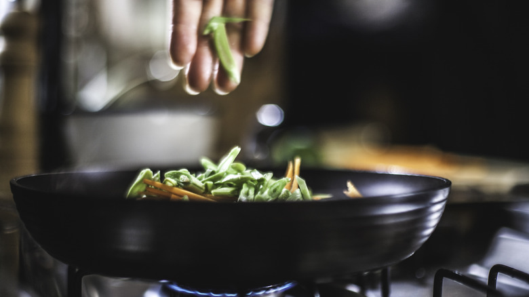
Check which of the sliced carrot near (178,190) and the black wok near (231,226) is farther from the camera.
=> the sliced carrot
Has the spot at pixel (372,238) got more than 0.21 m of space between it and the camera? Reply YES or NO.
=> YES
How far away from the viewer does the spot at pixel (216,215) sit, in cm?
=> about 33.6 cm
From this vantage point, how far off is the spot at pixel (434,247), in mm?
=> about 622 mm
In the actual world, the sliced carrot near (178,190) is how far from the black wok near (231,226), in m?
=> about 0.109 m
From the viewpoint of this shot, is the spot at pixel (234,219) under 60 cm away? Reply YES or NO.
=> YES
